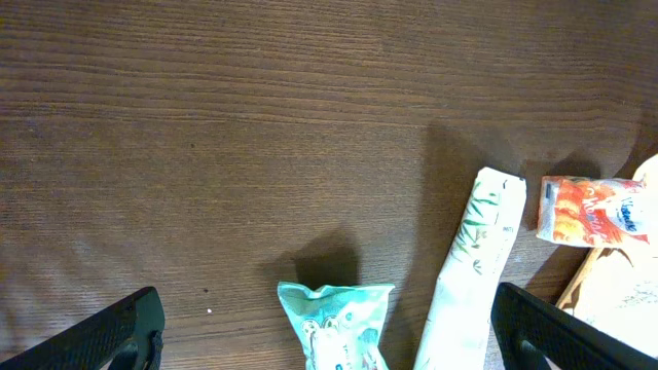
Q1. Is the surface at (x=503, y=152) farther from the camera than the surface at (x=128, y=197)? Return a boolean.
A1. true

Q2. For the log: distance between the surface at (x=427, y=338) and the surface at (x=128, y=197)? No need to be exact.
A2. 250 mm

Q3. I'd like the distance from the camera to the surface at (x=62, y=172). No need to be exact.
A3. 219 mm

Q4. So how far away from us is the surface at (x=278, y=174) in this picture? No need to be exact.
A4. 243 mm

